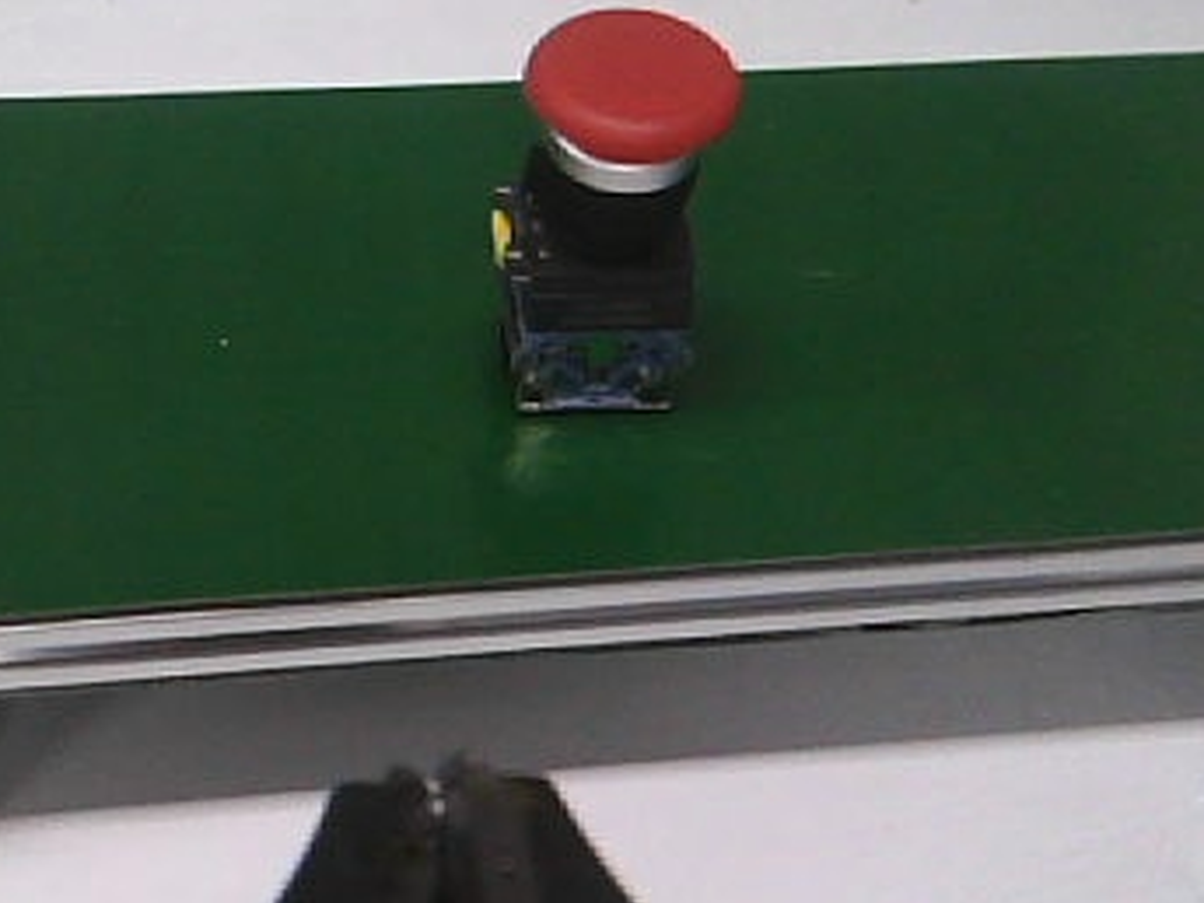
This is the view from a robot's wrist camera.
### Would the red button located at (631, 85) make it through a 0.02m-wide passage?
No.

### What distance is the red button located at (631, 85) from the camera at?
I'd estimate 304mm.

